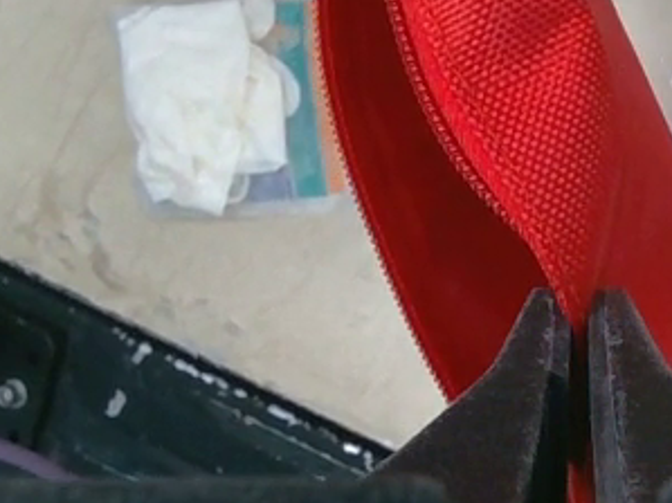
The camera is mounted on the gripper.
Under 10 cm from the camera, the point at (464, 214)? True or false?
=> False.
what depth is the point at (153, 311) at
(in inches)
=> Close to 18.7 in.
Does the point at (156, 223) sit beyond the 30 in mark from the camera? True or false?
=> False.
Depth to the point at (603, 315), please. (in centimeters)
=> 12.3 cm, roughly.
